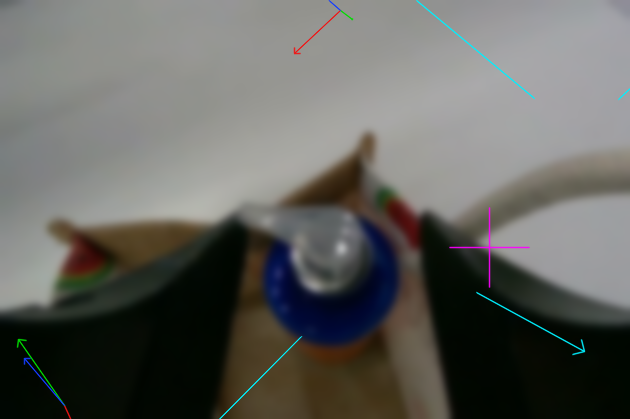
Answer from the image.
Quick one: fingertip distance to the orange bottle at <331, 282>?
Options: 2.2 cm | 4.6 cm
2.2 cm
